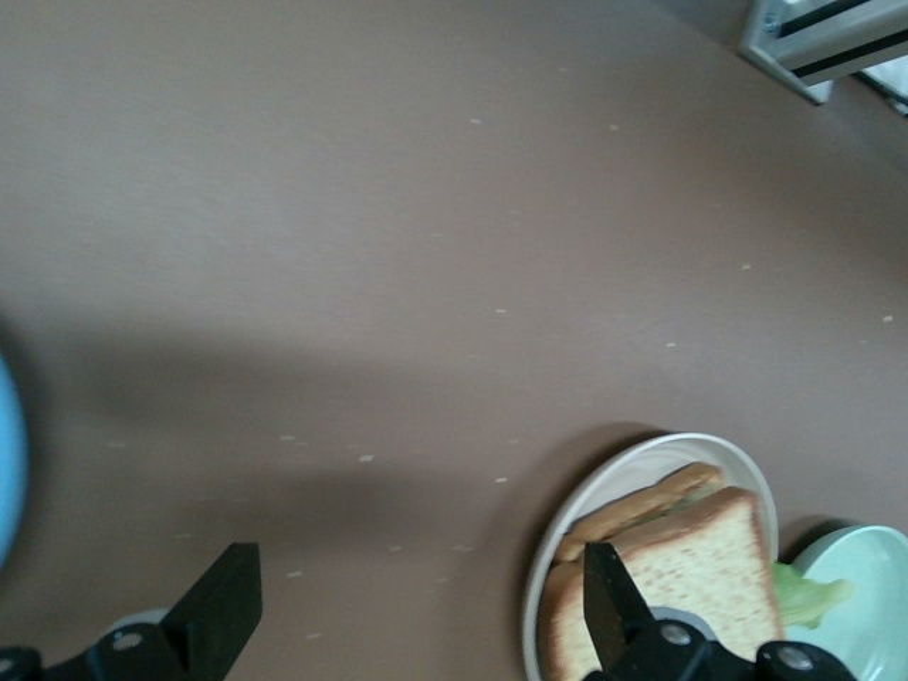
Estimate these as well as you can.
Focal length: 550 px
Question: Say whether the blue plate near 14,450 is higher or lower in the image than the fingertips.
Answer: Higher.

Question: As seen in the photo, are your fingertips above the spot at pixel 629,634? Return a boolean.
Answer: True.

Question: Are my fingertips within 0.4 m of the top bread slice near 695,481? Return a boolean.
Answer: True

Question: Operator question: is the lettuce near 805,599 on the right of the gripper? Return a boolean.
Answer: True

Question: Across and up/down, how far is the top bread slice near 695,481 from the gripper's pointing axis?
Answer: Right: 0.158 m, then down: 0.038 m.

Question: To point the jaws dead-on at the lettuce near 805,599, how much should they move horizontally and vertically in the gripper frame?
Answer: Right: 0.234 m, then down: 0.118 m.

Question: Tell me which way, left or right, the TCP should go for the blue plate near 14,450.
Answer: Left.

